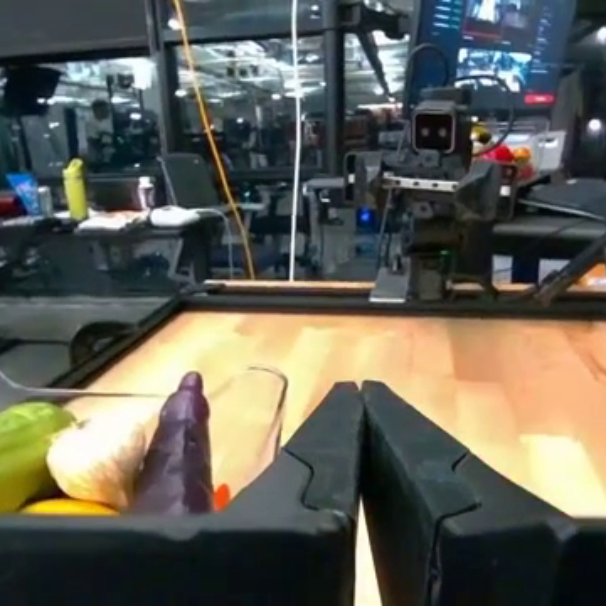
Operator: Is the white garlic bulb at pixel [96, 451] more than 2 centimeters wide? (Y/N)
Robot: Y
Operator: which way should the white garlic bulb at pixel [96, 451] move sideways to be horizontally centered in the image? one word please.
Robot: right
